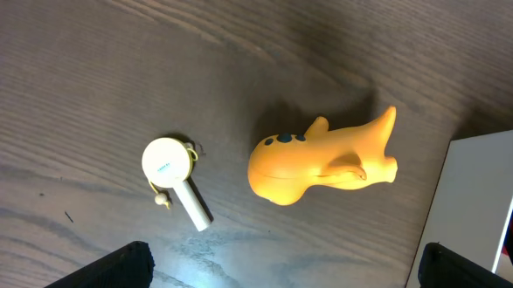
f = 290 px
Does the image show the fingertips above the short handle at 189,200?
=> no
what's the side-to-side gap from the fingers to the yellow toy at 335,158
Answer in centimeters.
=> right 4.7 cm
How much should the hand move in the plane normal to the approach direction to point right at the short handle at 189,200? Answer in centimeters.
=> left 9.3 cm, then down 9.3 cm
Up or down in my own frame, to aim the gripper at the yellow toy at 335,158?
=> down
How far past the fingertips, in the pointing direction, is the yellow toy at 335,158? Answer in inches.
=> 6.0 in
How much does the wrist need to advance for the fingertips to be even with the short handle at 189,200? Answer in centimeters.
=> 16.7 cm
